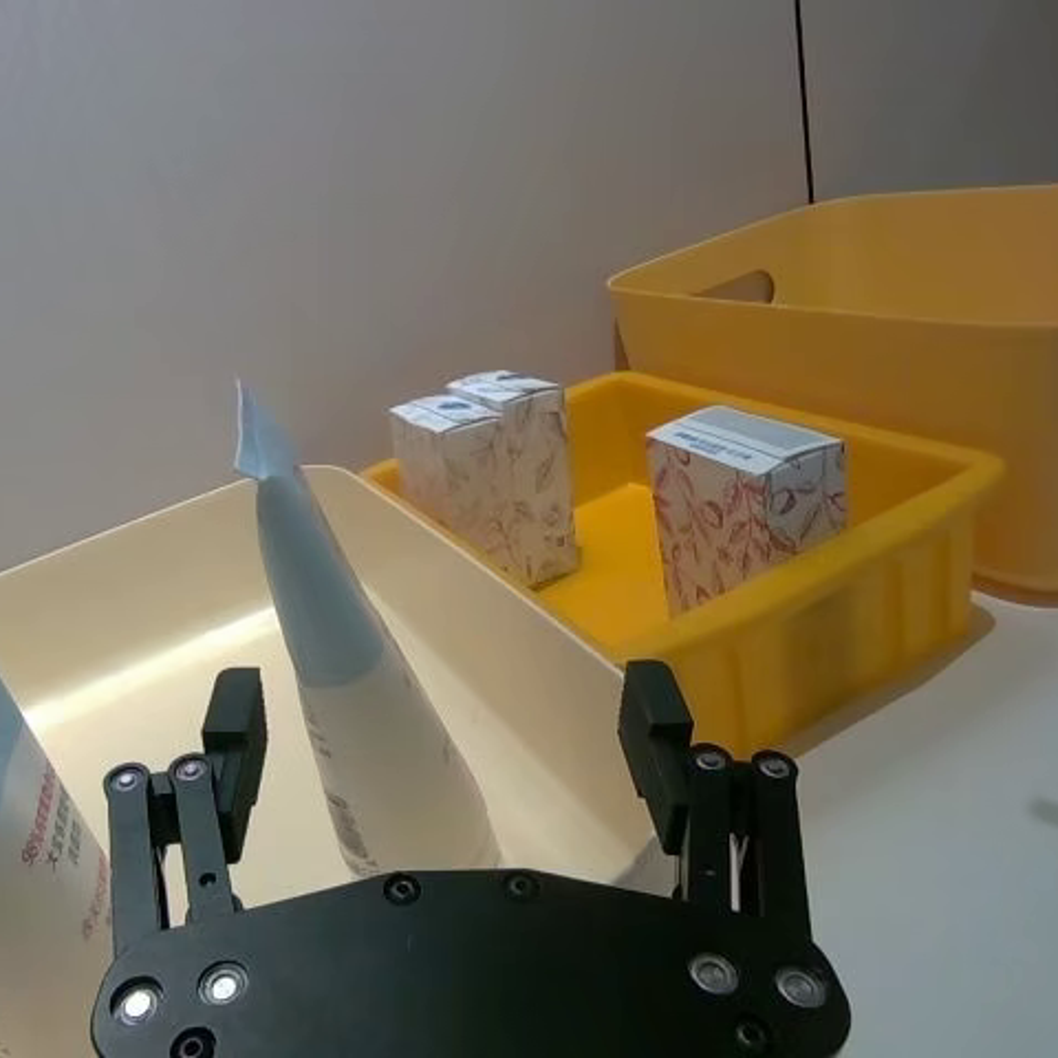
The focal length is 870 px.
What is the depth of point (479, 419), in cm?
39.4
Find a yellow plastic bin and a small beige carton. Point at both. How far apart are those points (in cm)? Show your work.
Yellow plastic bin: at (973, 342), depth ≈ 30.8 cm
Small beige carton: at (748, 486), depth ≈ 28.0 cm
Gap across the image ≈ 10.6 cm
Depth gap = 30.8 - 28.0 = 2.8 cm
Straight-line distance = √(gap across the image² + depth gap²) = √(10.6² + 2.8²) = 11.0 cm
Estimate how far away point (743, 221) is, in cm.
55.8
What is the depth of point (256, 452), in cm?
19.0
